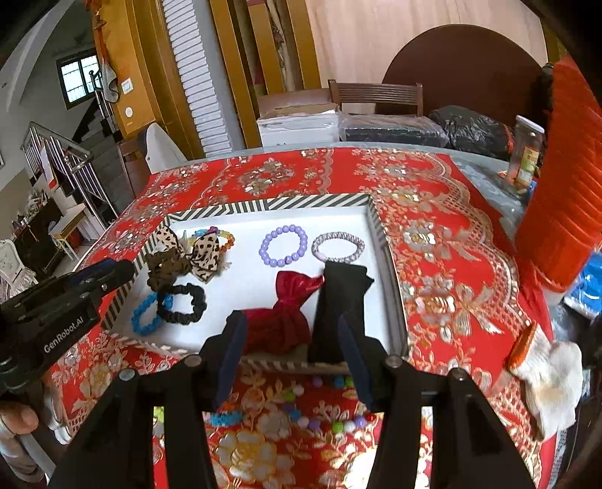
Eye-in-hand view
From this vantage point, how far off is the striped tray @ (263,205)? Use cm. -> 32.7 cm
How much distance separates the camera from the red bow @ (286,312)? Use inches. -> 7.9 in
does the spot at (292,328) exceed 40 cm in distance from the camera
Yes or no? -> No
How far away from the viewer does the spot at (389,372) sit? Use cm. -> 7.0 cm
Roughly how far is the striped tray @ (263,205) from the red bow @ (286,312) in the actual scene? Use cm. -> 18.0 cm
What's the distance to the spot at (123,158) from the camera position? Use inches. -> 41.9 in
